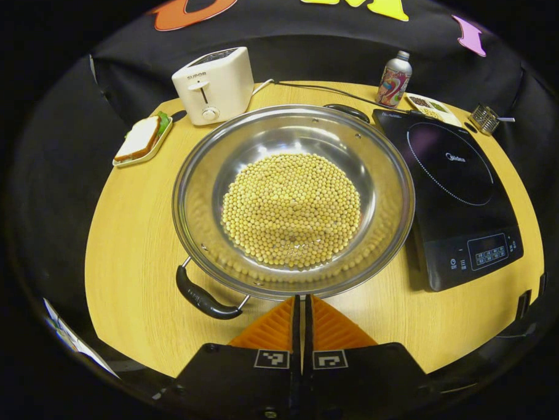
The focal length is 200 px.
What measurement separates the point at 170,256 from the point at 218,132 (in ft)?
0.69

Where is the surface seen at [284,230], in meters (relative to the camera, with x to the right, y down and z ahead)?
(0.006, 0.030, 0.248)

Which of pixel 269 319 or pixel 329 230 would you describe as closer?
pixel 269 319

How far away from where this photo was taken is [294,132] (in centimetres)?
28.1

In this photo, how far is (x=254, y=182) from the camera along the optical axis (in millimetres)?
281

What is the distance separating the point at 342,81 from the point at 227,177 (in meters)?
0.52

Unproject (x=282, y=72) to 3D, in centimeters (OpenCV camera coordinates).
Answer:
(-1.1, -47.3, 46.0)

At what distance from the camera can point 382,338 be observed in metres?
0.17

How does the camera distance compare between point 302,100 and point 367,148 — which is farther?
point 302,100

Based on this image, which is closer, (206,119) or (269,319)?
(269,319)

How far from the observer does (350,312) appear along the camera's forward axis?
0.636 feet

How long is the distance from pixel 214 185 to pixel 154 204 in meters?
0.13

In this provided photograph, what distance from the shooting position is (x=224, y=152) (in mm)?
272

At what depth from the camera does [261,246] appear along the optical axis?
0.779 ft

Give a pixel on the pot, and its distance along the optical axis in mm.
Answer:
(291, 201), 265 mm

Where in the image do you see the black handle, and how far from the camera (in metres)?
[205,297], 0.156 metres

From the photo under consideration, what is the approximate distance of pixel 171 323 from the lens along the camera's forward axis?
0.20 m

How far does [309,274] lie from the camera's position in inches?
7.92

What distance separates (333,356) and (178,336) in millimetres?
243
